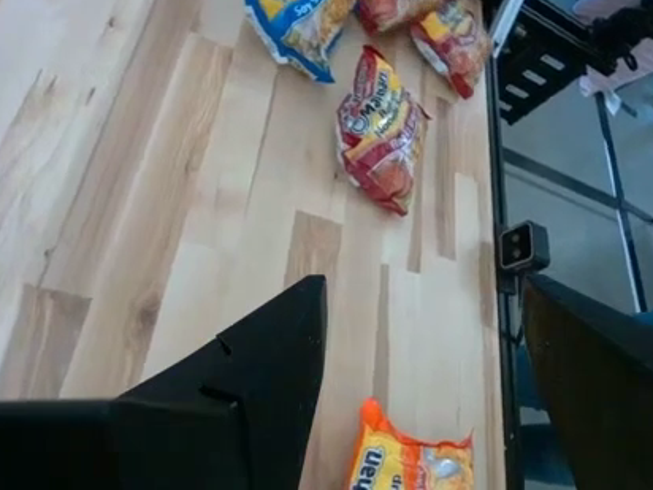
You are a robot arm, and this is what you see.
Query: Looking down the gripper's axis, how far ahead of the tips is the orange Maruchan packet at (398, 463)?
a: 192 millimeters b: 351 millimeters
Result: a
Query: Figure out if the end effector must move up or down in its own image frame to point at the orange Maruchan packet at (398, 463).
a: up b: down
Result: b
